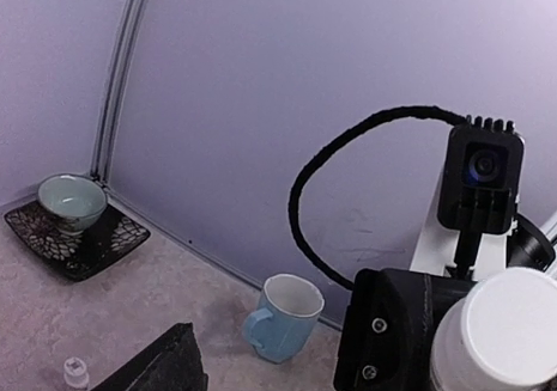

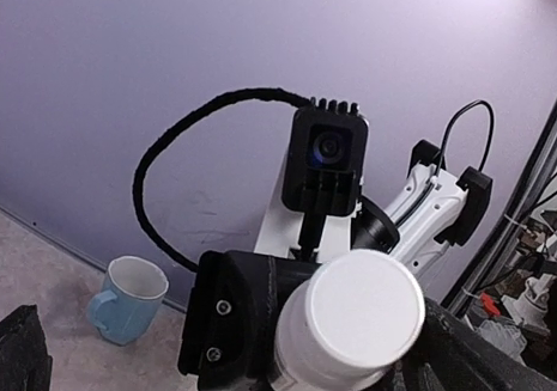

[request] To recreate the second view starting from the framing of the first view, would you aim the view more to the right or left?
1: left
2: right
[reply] 2
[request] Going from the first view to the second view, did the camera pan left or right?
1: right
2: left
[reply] 1
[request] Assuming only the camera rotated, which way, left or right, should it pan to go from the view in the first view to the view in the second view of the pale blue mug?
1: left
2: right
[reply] 2
